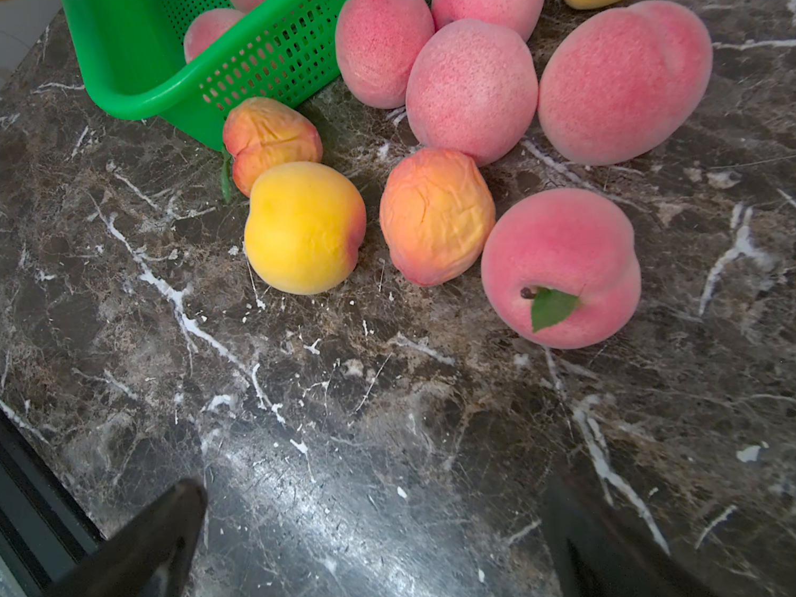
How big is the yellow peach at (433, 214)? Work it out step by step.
Physical size: about 6.2 cm
Edge pixels: (384, 238), (488, 190)
Size in the image = sqrt((488 - 384)^2 + (238 - 190)^2) = 115 px
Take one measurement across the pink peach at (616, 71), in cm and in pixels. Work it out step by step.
Physical size: about 7.5 cm
Edge pixels: (574, 30), (675, 130)
Size in the image = sqrt((675 - 574)^2 + (130 - 30)^2) = 142 px
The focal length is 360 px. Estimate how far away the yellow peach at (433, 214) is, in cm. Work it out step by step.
Distance = focal length * physical size / size in the image = 360 * 6.2 / 115 = 19.4 cm
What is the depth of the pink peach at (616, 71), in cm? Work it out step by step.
Distance = focal length * physical size / size in the image = 360 * 7.5 / 142 = 19.0 cm
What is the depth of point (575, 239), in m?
0.162
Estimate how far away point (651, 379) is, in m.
0.200
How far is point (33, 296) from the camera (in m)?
0.357
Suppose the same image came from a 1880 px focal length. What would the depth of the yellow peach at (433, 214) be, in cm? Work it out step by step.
Distance = focal length * physical size / size in the image = 1880 * 6.2 / 115 = 101.4 cm
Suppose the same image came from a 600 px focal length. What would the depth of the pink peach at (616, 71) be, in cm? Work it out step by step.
Distance = focal length * physical size / size in the image = 600 * 7.5 / 142 = 31.7 cm
